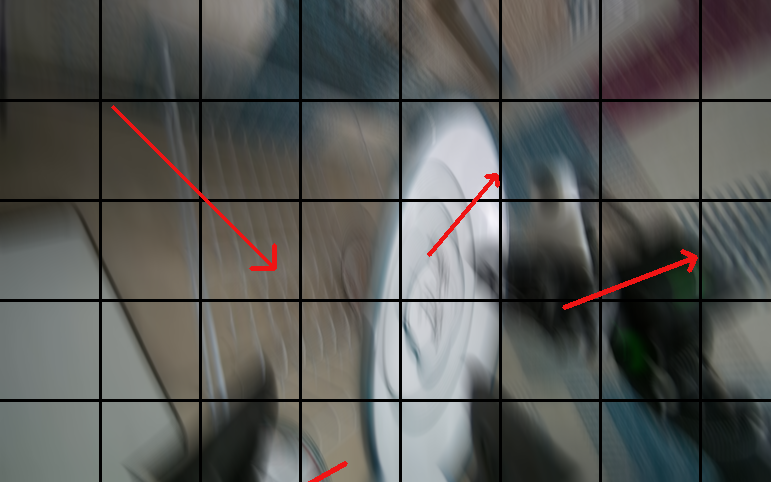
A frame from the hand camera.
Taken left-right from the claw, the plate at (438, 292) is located 4.1 centimetres to the right.
